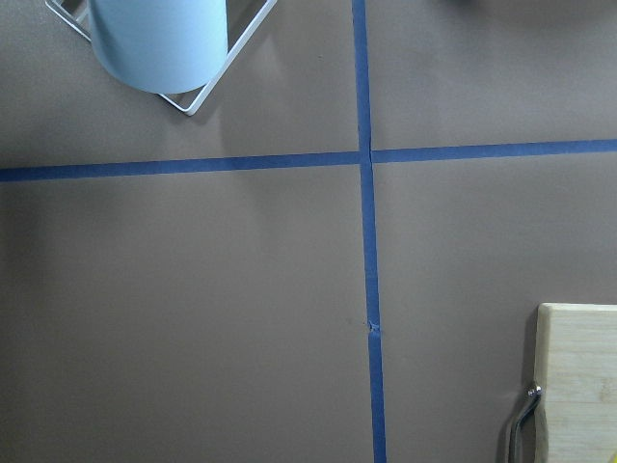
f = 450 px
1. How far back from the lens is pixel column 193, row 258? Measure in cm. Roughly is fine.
Around 35 centimeters.
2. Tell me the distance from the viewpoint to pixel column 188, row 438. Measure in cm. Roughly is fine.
I'd estimate 35 centimeters.
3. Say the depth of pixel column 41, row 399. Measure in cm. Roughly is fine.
It's about 35 centimeters away.
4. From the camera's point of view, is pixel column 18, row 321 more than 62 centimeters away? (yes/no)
no
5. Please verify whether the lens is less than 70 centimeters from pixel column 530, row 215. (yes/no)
yes
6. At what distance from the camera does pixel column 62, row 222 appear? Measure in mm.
Roughly 343 millimeters.
